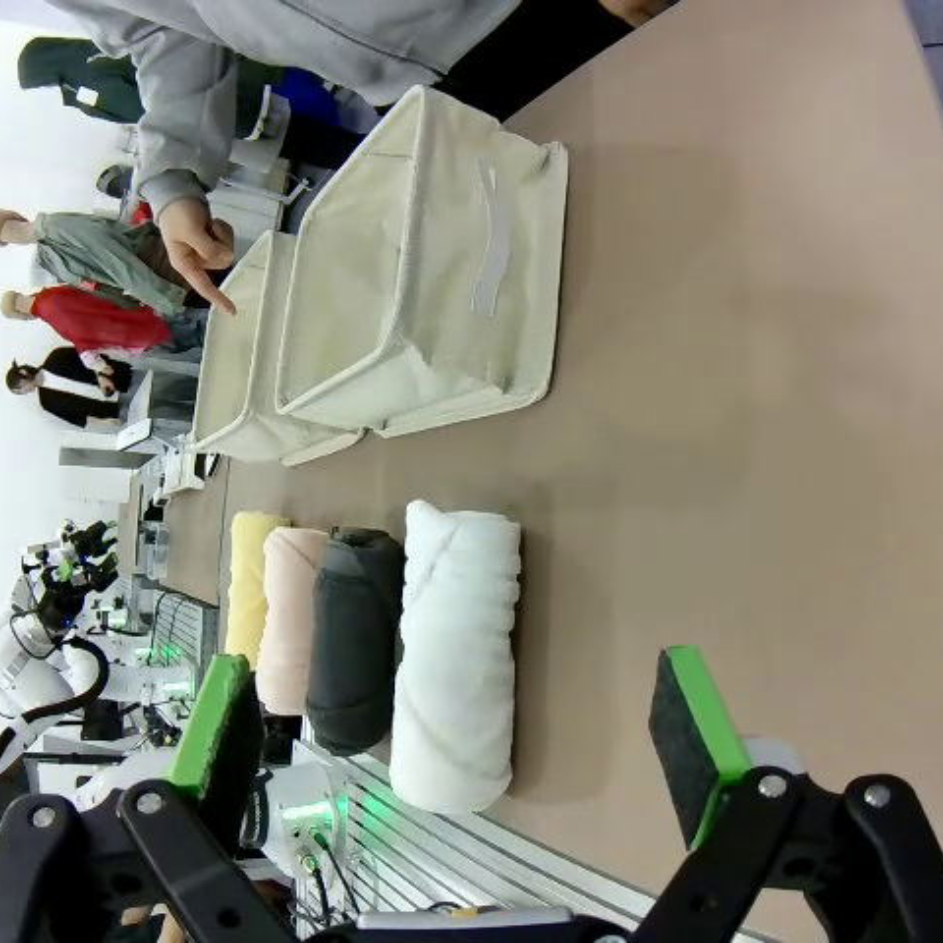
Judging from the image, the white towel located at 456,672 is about 0.210 m long.
